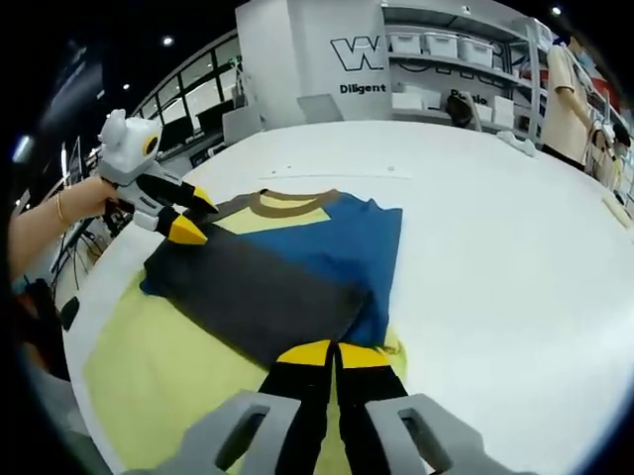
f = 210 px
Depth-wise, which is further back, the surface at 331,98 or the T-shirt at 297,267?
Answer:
The surface at 331,98 lies farther out.
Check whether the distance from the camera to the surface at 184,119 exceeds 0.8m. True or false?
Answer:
True.
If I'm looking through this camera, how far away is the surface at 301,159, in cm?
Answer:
Approximately 43.4cm.
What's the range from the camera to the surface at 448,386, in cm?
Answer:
I'd say 9.7cm.
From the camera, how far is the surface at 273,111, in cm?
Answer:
About 197.6cm from the camera.
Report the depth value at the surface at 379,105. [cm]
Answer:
Approximately 193.7cm.
